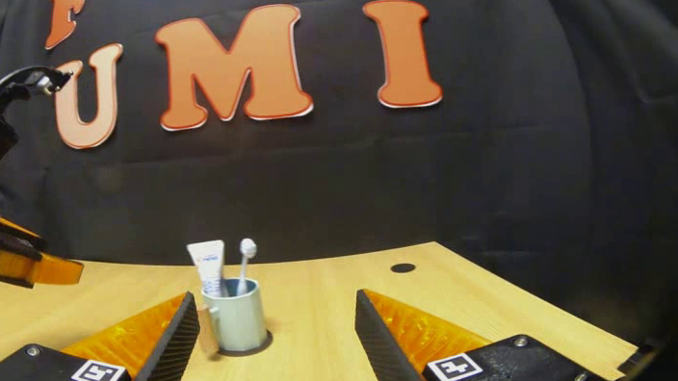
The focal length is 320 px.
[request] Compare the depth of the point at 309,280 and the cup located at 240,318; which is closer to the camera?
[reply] cup located at 240,318
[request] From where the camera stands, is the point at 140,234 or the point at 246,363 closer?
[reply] point at 246,363
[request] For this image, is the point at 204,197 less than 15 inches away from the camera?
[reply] no
